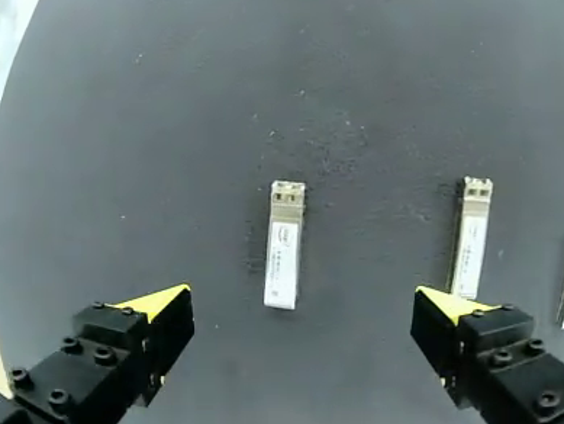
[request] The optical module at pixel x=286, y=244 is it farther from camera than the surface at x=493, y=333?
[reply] yes
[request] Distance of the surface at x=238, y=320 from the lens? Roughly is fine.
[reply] 14 centimetres
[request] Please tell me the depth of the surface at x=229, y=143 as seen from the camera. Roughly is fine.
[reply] 14 centimetres
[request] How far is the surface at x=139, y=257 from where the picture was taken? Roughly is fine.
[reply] 15 centimetres
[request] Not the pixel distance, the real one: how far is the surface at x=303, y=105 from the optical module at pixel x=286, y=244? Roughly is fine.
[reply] 6 centimetres
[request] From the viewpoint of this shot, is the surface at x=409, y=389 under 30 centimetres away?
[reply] yes
